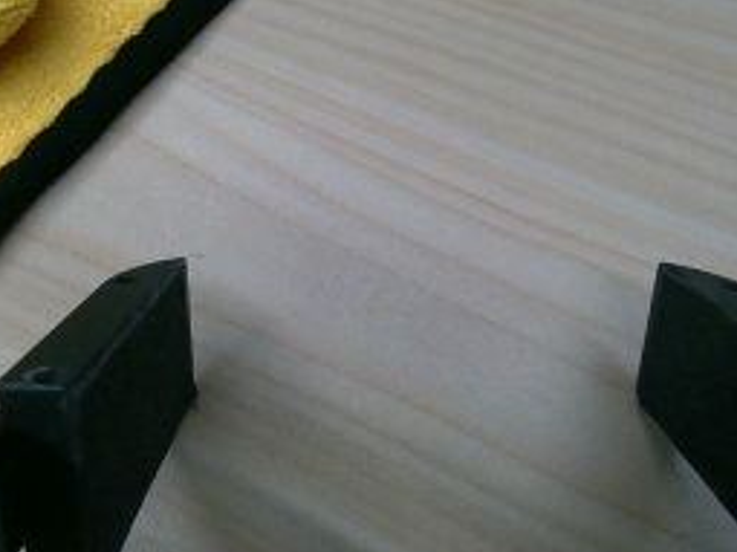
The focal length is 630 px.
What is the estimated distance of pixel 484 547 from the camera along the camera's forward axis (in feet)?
0.310

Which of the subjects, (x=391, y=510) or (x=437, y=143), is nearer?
(x=391, y=510)

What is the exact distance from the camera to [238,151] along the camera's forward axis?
12.8cm

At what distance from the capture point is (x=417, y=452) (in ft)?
0.330

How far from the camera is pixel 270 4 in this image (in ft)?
0.485

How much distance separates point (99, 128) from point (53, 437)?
9.0 centimetres

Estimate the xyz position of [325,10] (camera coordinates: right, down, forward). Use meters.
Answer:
(-0.010, -0.063, 0.147)

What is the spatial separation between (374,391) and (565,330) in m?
0.035

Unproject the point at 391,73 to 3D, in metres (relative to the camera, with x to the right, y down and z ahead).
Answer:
(0.005, -0.045, 0.138)

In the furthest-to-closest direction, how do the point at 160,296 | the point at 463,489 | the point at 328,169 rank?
the point at 328,169 > the point at 463,489 > the point at 160,296

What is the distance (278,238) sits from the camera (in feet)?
0.388

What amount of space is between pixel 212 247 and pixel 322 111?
3.9cm

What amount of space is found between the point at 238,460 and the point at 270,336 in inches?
0.84

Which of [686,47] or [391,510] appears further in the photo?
[686,47]

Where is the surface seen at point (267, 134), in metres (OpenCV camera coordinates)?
(-0.021, -0.030, 0.130)

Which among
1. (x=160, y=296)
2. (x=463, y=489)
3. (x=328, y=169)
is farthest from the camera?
(x=328, y=169)

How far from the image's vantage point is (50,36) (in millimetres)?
140

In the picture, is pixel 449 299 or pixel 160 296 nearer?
pixel 160 296

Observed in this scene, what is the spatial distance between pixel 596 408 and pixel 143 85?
0.113 m

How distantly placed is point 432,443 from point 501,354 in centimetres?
2.0

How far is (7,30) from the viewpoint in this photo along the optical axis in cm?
12.8

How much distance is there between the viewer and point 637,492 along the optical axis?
9.9 cm

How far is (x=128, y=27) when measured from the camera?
14.2 cm
